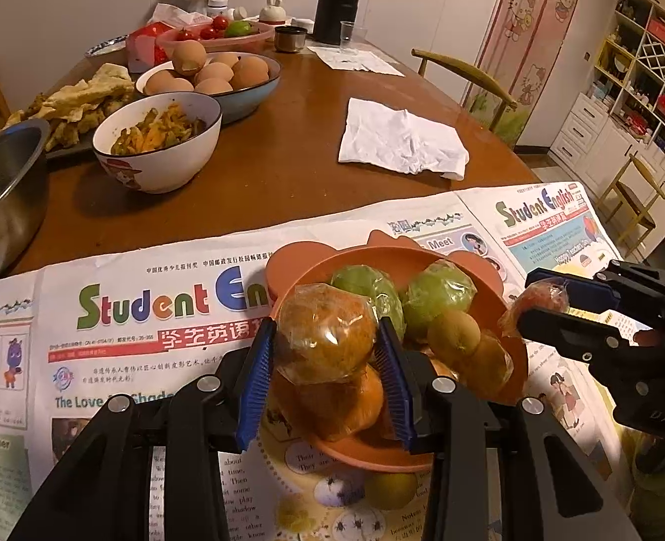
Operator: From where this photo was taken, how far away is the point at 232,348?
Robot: Around 6.4 in.
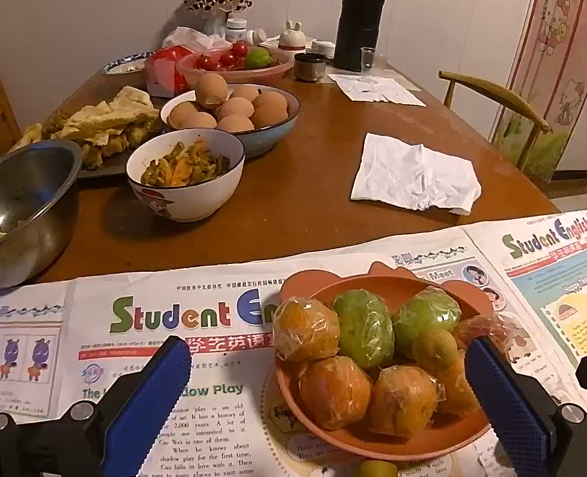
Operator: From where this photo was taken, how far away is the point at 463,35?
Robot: Around 44.2 in.
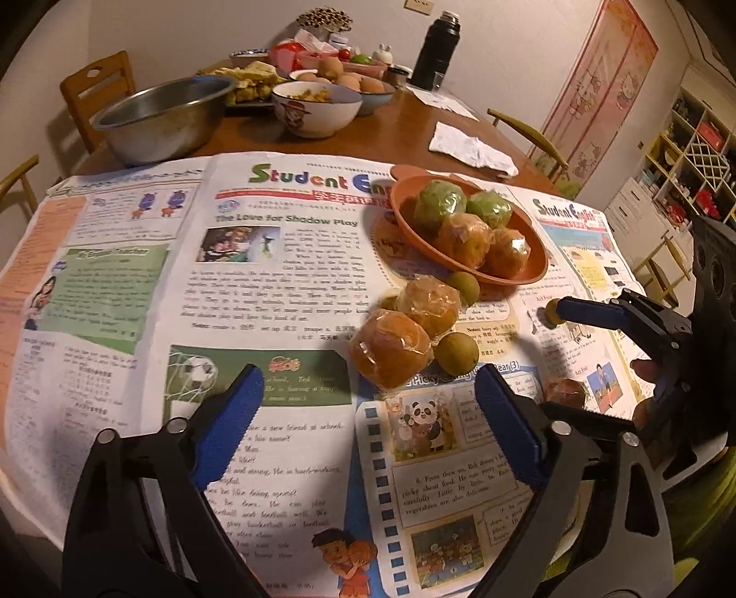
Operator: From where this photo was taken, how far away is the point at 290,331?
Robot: Around 6.3 in.
